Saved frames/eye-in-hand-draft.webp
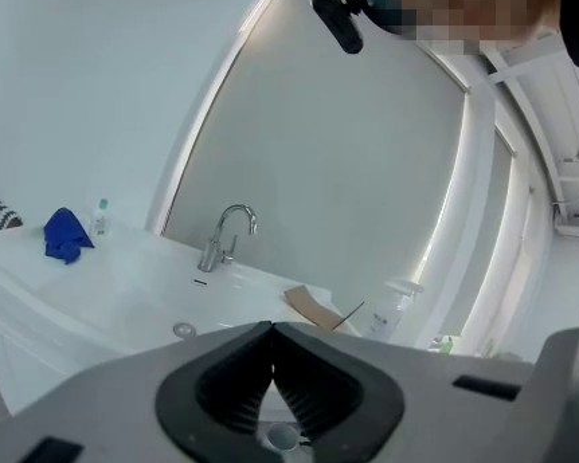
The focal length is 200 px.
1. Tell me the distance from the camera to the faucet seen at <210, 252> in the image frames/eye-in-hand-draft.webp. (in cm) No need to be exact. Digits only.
64
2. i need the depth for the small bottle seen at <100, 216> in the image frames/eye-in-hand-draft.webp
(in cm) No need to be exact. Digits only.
49
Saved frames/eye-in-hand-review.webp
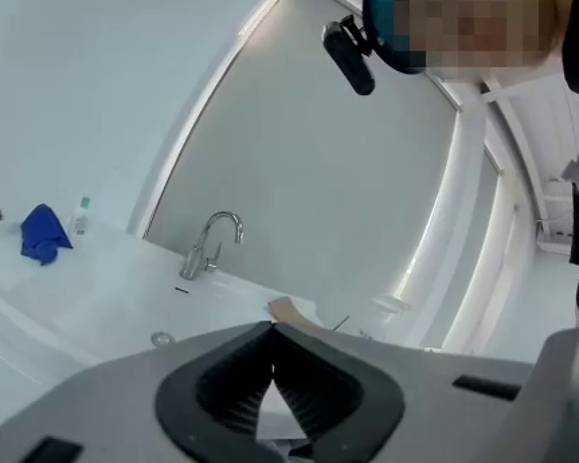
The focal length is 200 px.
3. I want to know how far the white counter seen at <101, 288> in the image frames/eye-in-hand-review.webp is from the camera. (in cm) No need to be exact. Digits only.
35
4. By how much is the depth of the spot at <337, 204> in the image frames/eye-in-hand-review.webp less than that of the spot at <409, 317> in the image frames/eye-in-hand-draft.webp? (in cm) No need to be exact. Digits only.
21
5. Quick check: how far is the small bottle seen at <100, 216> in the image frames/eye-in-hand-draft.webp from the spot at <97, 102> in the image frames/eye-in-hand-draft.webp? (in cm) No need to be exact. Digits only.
49
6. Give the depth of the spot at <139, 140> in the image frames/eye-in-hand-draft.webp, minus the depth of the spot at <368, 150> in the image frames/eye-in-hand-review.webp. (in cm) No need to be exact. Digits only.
-49
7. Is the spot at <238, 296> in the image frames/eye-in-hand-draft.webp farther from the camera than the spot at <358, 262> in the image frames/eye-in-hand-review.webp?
no
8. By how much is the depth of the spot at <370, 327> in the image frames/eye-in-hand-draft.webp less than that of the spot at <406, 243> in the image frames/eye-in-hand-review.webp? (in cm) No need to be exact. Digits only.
85
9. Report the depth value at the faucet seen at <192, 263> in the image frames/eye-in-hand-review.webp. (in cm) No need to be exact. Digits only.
60
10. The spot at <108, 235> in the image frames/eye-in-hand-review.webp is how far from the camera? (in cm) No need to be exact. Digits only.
53
